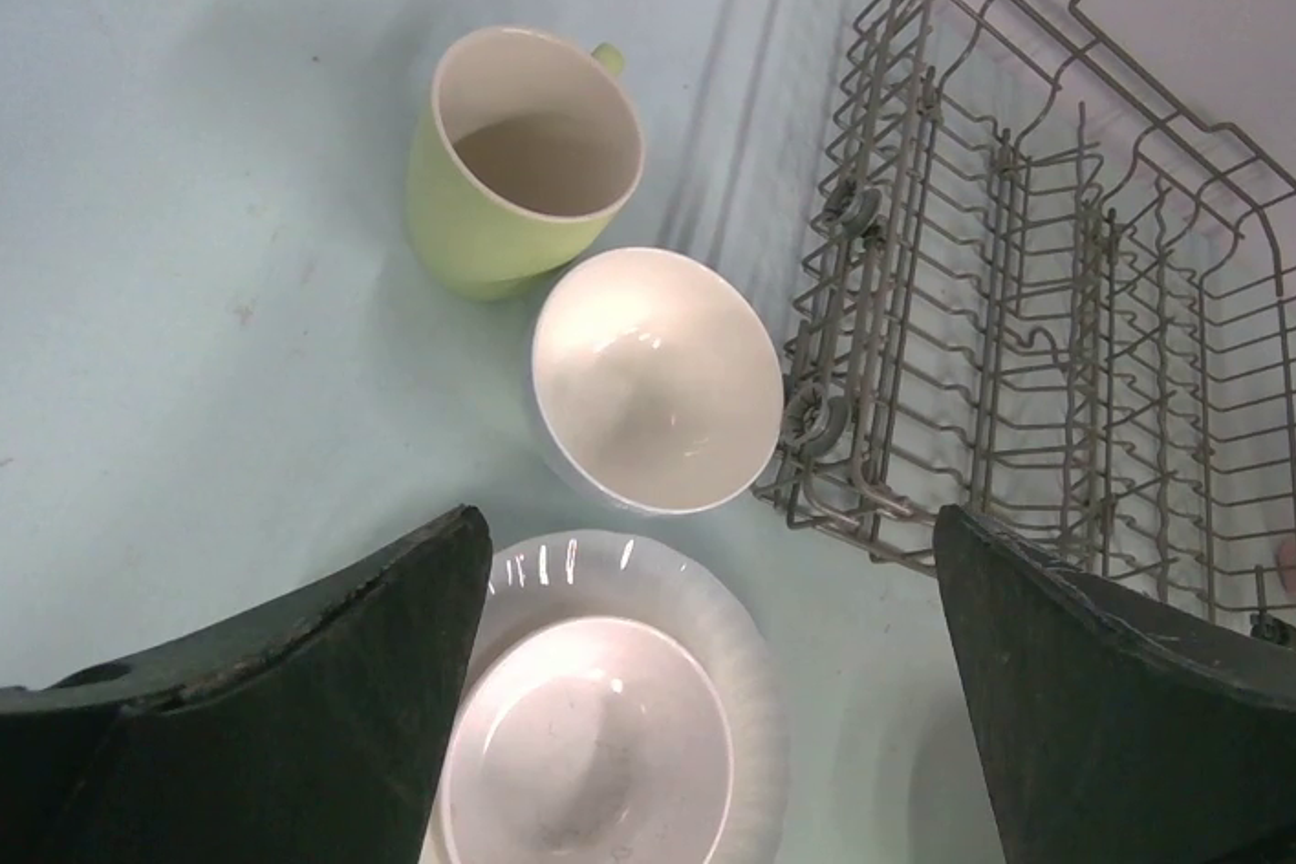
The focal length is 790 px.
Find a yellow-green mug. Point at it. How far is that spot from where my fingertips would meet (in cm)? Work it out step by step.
Where the fingertips would meet: pixel (702, 520), depth ≈ 14.9 cm
Yellow-green mug: pixel (529, 140), depth ≈ 33.4 cm
Forward = object depth - fingertip depth = 33.4 - 14.9 = 18.5 cm
Right of the fingertips ≈ -7.7 cm
Down from the fingertips ≈ -14.0 cm
Straight-line distance = √(forward² + right² + down²) = √(18.5² + (-7.7)² + (-14.0)²) = 24.4 cm
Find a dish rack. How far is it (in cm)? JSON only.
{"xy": [1062, 352], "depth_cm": 57.1}
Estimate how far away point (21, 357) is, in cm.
27.2
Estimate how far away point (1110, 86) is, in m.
0.630
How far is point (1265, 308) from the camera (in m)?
0.699
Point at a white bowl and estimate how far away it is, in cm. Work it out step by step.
Pixel: (659, 396)
Edge pixels: (531, 381), (780, 381)
Apparent size = 780 - 531 = 249 px
True size ≈ 11.2 cm
Distance = focal length · true size / apparent size = 790 · 11.2 / 249 = 35.5 cm
